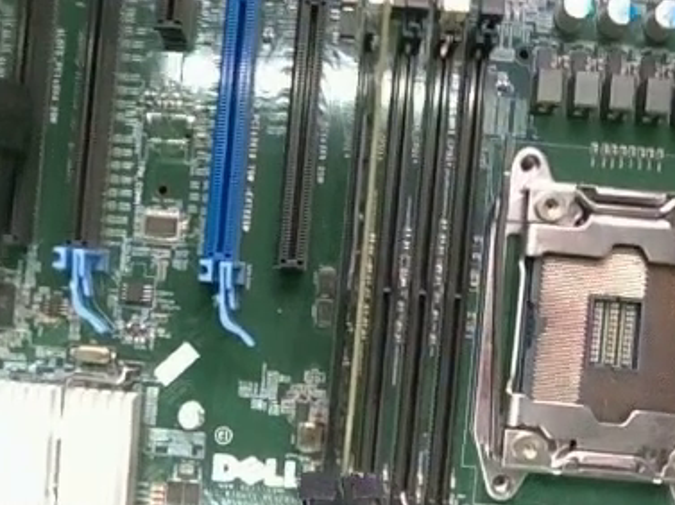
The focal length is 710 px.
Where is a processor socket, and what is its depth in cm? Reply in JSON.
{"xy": [613, 325], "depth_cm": 20.6}
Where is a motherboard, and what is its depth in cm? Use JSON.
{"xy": [394, 187], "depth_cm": 20.8}
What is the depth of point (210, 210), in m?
0.202
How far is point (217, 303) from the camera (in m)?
0.198
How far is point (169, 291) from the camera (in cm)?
21.1
